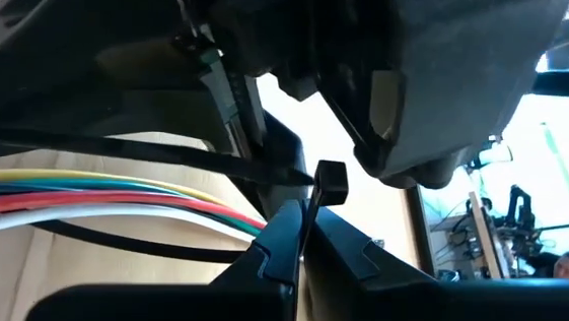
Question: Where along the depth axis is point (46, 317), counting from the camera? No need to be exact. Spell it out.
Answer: three centimetres

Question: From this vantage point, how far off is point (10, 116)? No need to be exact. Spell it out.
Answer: eight centimetres

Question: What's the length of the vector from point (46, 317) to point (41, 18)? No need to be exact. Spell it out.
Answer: six centimetres

